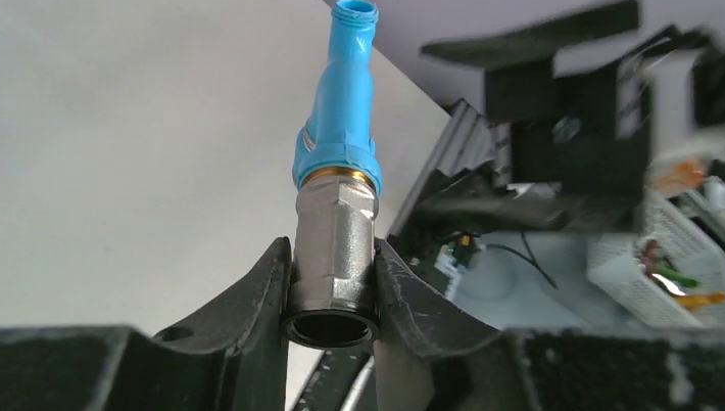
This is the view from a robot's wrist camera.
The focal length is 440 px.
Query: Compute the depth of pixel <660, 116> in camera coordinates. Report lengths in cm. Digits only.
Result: 26.7
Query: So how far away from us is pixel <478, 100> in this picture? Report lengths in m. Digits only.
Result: 0.880
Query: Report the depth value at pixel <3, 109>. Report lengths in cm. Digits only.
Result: 44.0
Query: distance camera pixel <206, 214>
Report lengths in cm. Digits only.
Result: 51.3
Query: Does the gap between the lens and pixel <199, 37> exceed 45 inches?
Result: no
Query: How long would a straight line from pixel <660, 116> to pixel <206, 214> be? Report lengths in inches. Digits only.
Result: 17.4
